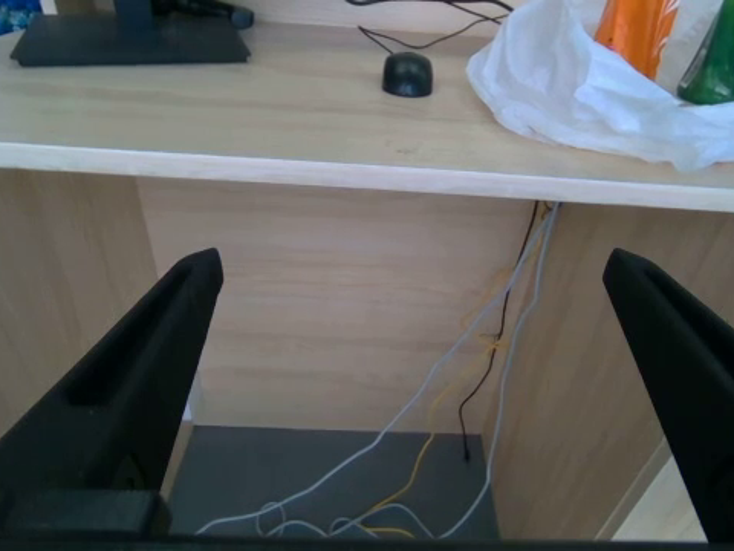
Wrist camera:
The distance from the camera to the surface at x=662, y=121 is 0.32 m.
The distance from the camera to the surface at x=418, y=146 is 0.38 m.
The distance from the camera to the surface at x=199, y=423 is 1.28 m.
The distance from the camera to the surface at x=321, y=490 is 1.16 m.
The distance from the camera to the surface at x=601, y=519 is 0.68 m.
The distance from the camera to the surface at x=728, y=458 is 0.08 m.
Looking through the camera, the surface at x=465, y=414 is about 1.23 m away.
